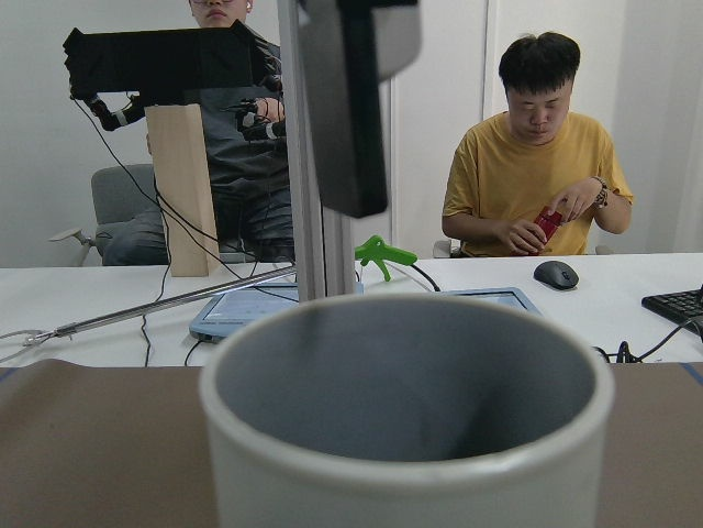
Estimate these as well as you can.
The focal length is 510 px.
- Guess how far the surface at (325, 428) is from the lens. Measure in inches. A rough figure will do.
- 6 in
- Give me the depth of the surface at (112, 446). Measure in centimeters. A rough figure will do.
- 48 cm
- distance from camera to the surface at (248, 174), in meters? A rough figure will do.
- 1.51 m
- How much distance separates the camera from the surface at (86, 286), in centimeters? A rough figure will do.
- 116 cm
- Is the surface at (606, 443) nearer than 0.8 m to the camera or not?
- yes
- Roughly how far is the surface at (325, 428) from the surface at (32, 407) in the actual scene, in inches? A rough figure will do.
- 21 in
